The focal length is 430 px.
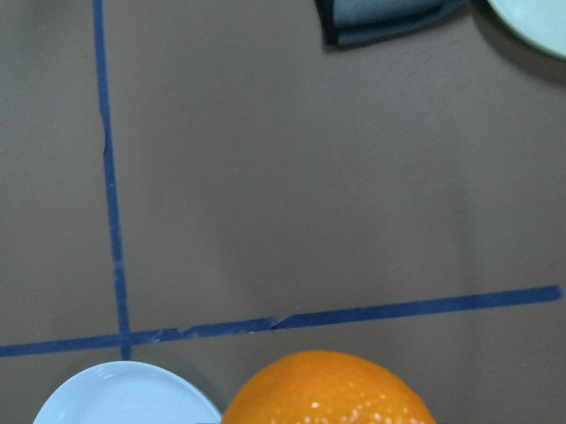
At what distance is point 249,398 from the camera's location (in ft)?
0.58

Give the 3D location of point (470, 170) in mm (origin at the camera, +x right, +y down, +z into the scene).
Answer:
(131, -29, 299)

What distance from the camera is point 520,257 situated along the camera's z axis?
285 millimetres

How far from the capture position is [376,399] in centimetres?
16.6

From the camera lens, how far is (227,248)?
337mm

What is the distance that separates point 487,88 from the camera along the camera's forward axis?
0.30 metres

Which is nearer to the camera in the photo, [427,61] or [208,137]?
[427,61]

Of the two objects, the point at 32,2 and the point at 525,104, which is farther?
the point at 32,2

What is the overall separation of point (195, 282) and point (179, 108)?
0.15 m

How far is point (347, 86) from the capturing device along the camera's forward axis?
1.072ft

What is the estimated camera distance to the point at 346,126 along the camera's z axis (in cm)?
32.4

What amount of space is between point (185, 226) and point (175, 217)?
12mm

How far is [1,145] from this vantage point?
399 mm

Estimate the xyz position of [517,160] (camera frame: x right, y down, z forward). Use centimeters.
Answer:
(16.1, -3.6, 29.2)

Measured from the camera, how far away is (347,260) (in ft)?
1.02

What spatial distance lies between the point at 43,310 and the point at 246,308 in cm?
18.3

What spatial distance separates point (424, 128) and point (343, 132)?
59mm

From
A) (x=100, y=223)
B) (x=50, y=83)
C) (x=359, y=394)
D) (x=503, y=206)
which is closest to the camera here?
(x=359, y=394)

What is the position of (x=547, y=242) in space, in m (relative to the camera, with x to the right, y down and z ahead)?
(0.176, 0.020, 0.282)

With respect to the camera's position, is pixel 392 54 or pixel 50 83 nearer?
pixel 392 54

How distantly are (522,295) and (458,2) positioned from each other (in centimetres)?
21.3

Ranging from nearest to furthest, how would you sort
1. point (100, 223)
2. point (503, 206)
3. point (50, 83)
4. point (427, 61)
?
point (503, 206), point (427, 61), point (100, 223), point (50, 83)

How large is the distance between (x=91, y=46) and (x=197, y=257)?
0.22 metres
